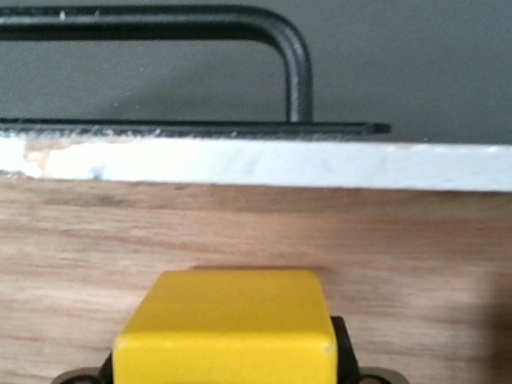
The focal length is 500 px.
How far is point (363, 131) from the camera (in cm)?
12.0
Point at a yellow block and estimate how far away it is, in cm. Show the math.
Location: (226, 352)
Opposite edges: (116, 375), (335, 375)
Apparent size = 335 - 116 = 219 px
Physical size ~ 4.6 cm
Distance from the camera = focal length * physical size / apparent size = 500 * 4.6 / 219 = 10.5 cm
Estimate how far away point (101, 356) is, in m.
0.174
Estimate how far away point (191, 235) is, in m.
0.169
